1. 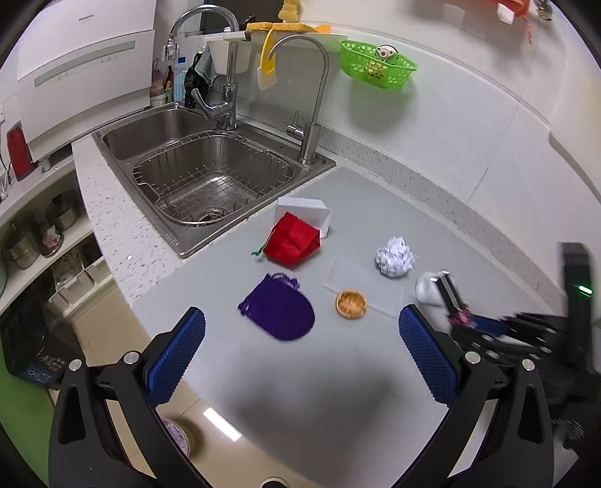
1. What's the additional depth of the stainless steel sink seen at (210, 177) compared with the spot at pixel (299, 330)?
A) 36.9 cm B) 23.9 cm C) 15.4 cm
A
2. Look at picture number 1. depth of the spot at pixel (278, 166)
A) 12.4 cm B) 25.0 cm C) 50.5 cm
C
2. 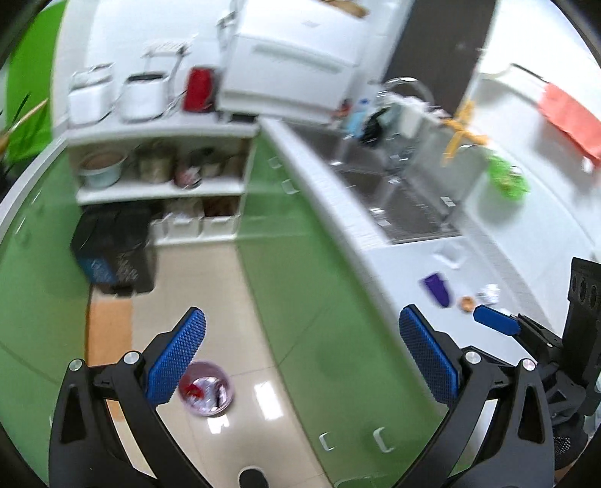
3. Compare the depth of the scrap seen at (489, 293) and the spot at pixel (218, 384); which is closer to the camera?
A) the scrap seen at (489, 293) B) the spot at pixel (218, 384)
A
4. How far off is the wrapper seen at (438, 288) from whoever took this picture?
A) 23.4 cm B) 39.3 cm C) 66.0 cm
B
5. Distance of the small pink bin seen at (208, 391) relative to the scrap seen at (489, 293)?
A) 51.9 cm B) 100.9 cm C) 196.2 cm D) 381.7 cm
B
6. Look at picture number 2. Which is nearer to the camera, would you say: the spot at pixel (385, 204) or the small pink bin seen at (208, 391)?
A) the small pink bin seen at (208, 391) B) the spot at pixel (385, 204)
B
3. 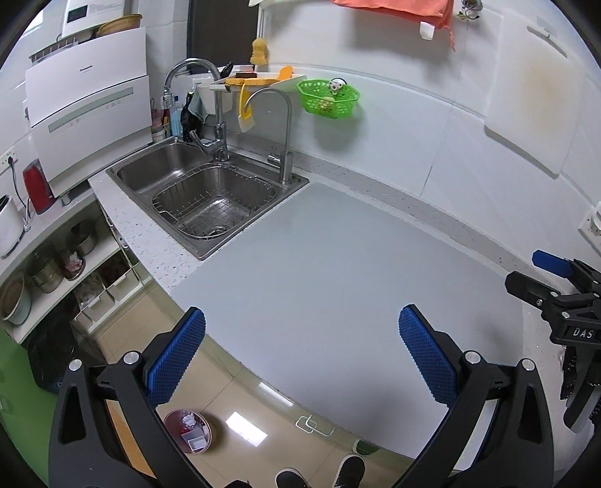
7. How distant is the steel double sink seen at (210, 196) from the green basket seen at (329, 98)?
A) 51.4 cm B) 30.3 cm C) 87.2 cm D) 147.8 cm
A
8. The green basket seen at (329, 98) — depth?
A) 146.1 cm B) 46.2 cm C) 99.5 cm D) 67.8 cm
B
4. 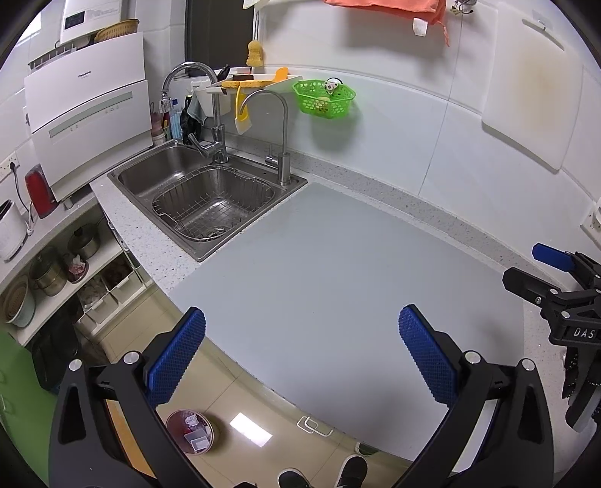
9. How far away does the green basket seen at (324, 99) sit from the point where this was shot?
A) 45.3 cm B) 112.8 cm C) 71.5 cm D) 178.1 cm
A
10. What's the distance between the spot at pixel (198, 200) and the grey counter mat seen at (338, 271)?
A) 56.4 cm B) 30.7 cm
A
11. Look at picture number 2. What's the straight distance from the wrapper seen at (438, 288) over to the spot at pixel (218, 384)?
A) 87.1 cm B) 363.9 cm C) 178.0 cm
A
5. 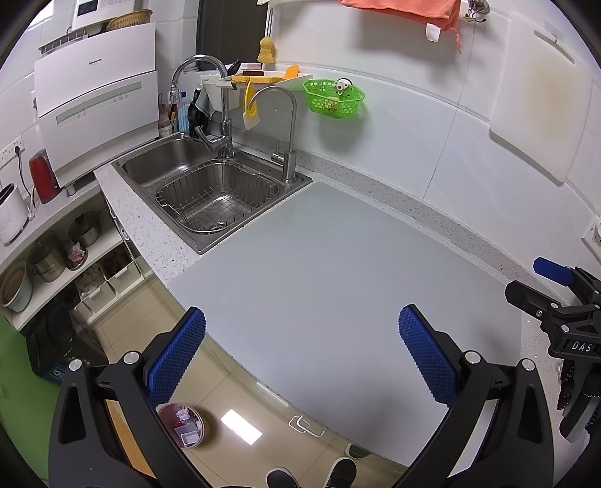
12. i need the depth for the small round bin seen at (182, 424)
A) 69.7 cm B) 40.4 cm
A
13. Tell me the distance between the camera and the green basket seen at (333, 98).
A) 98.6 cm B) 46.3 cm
B
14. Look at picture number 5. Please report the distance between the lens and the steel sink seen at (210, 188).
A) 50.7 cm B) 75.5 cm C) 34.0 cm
B
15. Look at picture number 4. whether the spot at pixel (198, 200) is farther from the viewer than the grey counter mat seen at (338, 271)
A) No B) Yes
B
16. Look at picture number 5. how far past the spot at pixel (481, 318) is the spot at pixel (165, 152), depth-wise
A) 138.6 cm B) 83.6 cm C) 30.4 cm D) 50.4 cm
D
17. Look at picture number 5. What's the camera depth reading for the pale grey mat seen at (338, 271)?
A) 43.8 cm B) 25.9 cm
A
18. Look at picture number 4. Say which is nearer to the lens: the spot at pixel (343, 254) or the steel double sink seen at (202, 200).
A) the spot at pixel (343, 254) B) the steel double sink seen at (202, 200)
A
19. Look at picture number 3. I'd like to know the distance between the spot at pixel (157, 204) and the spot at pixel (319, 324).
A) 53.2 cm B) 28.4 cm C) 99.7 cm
A
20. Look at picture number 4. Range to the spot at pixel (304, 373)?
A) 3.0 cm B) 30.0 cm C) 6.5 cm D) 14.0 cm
B
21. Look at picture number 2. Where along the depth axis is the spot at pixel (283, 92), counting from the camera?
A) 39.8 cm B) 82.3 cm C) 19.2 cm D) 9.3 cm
B
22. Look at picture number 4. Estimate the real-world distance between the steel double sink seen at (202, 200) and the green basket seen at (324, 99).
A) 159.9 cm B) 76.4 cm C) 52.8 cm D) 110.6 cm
C
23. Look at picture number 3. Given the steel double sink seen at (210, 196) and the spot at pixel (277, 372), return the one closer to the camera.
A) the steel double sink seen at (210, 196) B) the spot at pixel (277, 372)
B
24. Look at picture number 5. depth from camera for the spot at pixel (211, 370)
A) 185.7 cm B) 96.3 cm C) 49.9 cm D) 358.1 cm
B
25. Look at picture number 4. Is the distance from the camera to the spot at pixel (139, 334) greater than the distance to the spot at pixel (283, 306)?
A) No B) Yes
B
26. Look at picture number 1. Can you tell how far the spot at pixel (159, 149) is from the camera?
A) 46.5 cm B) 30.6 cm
A
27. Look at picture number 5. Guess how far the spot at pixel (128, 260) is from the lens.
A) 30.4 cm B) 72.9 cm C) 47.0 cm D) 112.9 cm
D
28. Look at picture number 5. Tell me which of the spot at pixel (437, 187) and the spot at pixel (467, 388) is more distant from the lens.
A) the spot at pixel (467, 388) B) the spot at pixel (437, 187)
B
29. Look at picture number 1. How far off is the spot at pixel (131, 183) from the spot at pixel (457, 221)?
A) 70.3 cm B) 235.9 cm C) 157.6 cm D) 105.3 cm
A
